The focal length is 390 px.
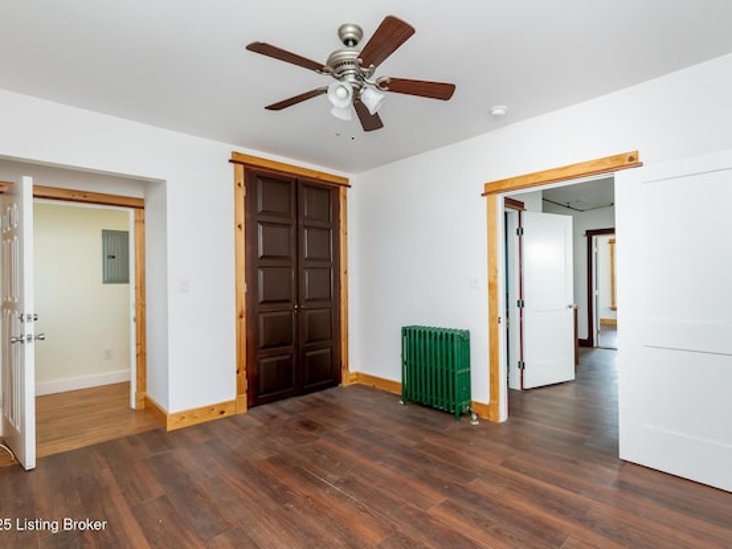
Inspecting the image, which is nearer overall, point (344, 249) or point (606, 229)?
point (344, 249)

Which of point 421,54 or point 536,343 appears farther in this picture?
point 536,343

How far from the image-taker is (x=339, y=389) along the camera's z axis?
464 cm

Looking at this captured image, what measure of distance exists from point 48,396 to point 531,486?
526 centimetres

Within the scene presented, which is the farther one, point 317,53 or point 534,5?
point 317,53

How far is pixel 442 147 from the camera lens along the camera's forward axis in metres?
3.93

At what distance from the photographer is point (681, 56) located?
7.41 feet

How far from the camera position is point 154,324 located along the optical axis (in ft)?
12.9

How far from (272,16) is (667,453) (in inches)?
139

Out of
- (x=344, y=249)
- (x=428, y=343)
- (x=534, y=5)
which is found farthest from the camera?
(x=344, y=249)

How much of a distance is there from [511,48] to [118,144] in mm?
3093

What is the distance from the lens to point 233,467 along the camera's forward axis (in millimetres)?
2819

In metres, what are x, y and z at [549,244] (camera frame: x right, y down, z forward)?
(2.28, -0.38, 4.67)

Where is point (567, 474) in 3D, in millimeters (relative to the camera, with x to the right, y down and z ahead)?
(1350, 1338, 2521)

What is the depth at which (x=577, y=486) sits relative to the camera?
237cm

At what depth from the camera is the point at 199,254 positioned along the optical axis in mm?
3748

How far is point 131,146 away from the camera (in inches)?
133

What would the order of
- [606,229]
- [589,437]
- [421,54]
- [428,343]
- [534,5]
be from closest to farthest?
[534,5] < [421,54] < [589,437] < [428,343] < [606,229]

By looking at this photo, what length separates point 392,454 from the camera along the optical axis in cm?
293

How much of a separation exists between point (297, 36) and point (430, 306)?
9.10ft

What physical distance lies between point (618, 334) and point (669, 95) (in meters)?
1.65

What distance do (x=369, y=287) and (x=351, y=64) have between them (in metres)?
3.18

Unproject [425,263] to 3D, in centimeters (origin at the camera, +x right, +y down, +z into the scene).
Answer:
(65, -11, 416)
